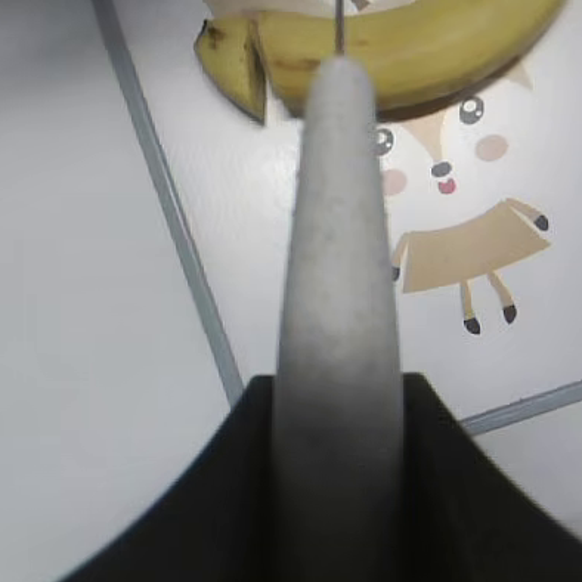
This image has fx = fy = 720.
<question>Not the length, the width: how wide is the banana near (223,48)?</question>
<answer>about 2.1 cm</answer>
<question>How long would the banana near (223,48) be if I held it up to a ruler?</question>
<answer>about 3.4 cm</answer>
